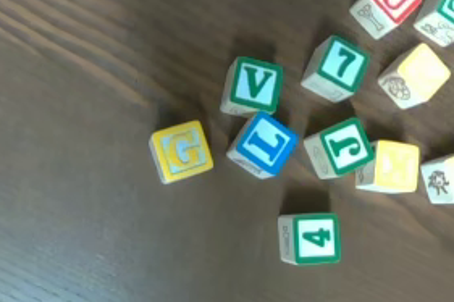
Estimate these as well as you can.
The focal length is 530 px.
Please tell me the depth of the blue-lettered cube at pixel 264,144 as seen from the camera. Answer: About 32.1 cm.
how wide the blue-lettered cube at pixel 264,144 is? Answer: Somewhere near 3.4 cm.
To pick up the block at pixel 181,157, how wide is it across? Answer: Just about 3.2 cm.
